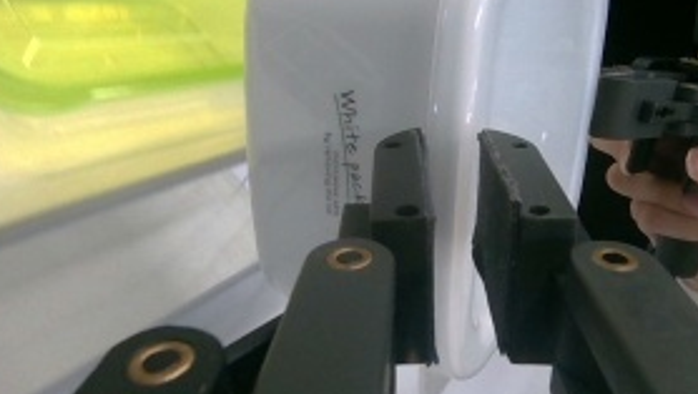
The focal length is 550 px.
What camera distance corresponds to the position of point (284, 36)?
0.157m

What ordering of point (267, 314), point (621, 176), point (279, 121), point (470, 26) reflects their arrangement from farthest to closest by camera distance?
point (267, 314)
point (621, 176)
point (279, 121)
point (470, 26)

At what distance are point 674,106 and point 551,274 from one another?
0.154m

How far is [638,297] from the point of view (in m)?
0.065

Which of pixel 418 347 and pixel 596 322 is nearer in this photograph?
pixel 596 322

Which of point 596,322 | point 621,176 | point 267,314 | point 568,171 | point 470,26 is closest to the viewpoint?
point 596,322

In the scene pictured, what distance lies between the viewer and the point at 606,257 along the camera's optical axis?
7.5 cm

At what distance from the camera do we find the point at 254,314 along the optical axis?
0.451m

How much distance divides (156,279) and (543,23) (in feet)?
1.101

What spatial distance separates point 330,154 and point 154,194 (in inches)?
3.89

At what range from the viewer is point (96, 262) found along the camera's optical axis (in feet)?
1.302

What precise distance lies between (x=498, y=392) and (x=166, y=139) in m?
0.435

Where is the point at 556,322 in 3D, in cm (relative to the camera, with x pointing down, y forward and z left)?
(2.0, 8.3, -3.3)

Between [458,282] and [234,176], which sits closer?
[458,282]

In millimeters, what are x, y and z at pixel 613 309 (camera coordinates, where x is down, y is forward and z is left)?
(14, 63, -32)

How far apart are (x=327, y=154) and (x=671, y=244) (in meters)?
0.203

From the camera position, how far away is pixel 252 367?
0.240 feet

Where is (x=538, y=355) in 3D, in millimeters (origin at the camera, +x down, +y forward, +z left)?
(26, 87, -31)

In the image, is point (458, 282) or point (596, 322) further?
point (458, 282)

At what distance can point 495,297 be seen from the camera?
0.092m

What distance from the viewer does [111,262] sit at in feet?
1.321

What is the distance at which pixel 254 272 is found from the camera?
0.474 m

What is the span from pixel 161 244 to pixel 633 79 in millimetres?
353
